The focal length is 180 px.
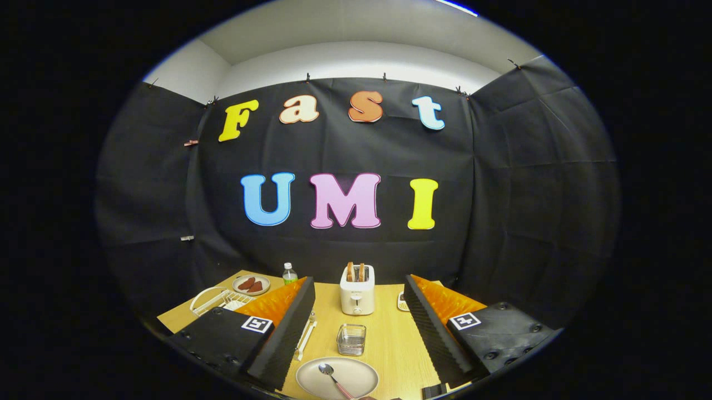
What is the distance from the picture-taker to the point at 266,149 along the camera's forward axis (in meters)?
0.859

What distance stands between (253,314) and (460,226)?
43.04 inches

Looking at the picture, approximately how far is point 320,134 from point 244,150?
0.465 m

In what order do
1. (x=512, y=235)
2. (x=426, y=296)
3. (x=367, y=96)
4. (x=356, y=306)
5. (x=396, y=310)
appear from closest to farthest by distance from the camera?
(x=426, y=296)
(x=356, y=306)
(x=396, y=310)
(x=512, y=235)
(x=367, y=96)

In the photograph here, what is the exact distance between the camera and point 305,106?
0.874 metres

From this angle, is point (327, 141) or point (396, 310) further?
point (327, 141)

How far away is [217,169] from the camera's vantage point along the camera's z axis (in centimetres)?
83.7

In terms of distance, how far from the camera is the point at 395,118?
3.008ft

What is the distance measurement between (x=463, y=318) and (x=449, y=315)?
0.014 meters

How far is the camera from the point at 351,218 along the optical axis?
35.23 inches

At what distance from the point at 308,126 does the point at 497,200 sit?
1.140 m

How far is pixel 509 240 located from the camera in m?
0.697

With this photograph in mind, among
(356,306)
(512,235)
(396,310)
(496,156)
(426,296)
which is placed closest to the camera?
(426,296)

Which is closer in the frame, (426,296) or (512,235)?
(426,296)

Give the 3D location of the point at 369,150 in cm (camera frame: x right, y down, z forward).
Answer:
(4.1, -33.8, 89.8)

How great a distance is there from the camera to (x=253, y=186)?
2.810 feet

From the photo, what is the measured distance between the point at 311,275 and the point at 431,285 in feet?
3.016

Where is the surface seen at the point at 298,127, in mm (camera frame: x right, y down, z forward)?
(-347, -503, 868)

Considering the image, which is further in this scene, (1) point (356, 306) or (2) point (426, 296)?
(1) point (356, 306)

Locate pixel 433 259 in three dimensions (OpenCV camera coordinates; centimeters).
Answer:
(40.9, 33.8, 94.4)

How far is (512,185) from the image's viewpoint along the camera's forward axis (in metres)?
0.711

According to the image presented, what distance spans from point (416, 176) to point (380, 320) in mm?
790

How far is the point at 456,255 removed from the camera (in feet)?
3.157
